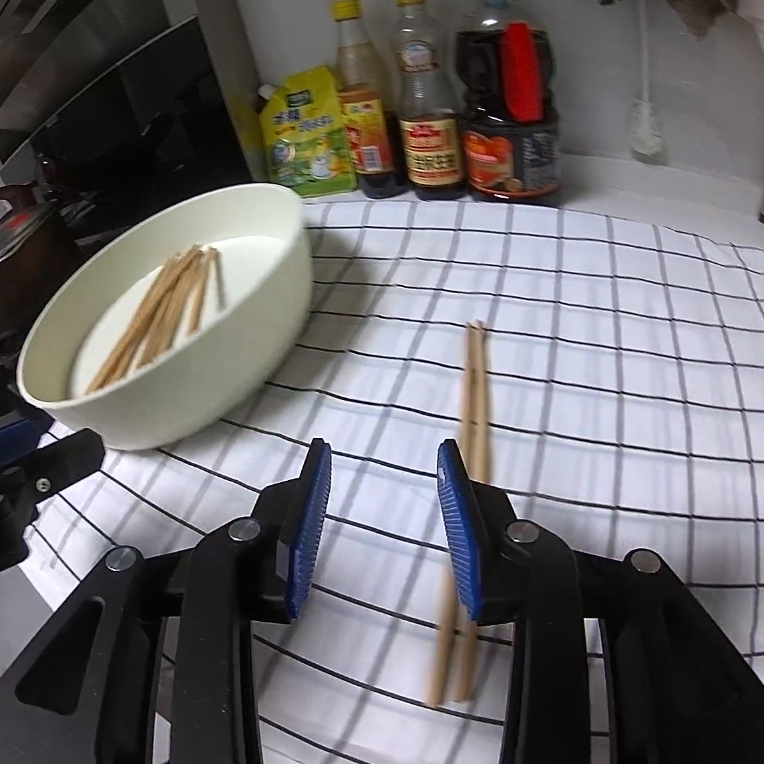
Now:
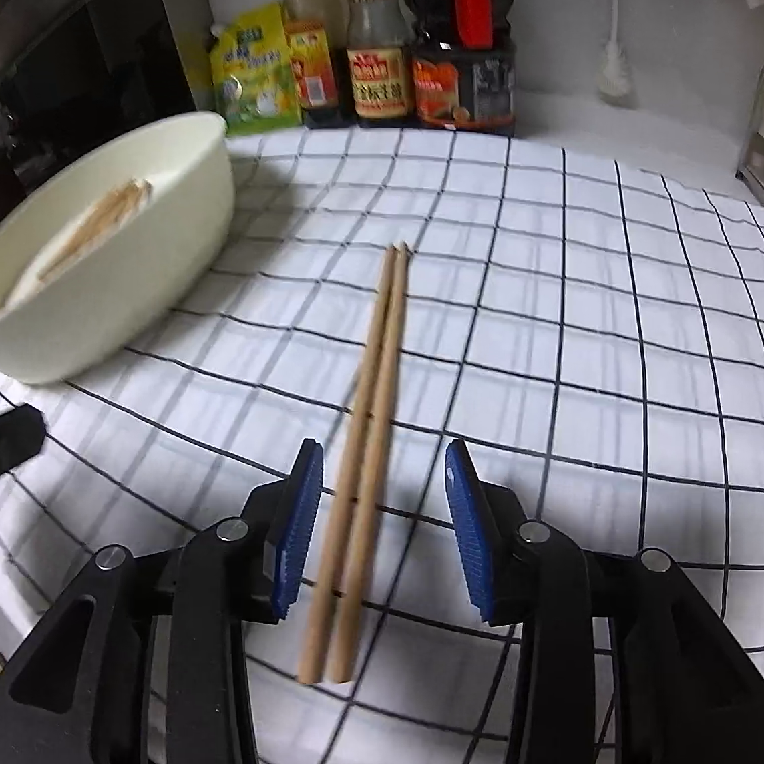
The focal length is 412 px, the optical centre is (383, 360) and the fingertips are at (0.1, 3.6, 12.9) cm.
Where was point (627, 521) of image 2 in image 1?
[677, 555]
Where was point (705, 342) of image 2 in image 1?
[738, 397]
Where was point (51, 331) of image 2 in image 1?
[141, 401]
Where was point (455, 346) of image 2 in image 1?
[535, 418]
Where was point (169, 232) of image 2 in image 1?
[261, 308]
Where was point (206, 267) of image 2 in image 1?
[293, 342]
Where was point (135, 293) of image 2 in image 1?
[236, 371]
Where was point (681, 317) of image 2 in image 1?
[718, 376]
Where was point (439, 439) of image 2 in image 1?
[530, 500]
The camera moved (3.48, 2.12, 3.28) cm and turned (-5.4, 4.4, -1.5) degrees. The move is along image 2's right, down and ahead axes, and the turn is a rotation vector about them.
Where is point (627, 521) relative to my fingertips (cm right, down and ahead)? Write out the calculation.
Same point in image 1: (677, 555)
Lens distortion: too large to triangulate
Estimated depth ≈ 13.8 cm
Right of the camera ≈ 10.1 cm
Down from the camera ≈ 6.7 cm
From the fingertips = (right, down, depth) - fingertips = (10.1, 6.7, 13.8) - (0.1, 3.6, 12.9) = (10.0, 3.1, 0.9) cm
Between the fingers? no
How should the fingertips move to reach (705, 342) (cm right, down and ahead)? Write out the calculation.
Same point in image 1: (738, 397)
Lens distortion: too large to triangulate
Estimated depth ≈ 18.4 cm
Right of the camera ≈ 18.7 cm
Down from the camera ≈ -1.0 cm
From the fingertips = (right, down, depth) - fingertips = (18.7, -1.0, 18.4) - (0.1, 3.6, 12.9) = (18.6, -4.6, 5.5) cm
Between the fingers? no
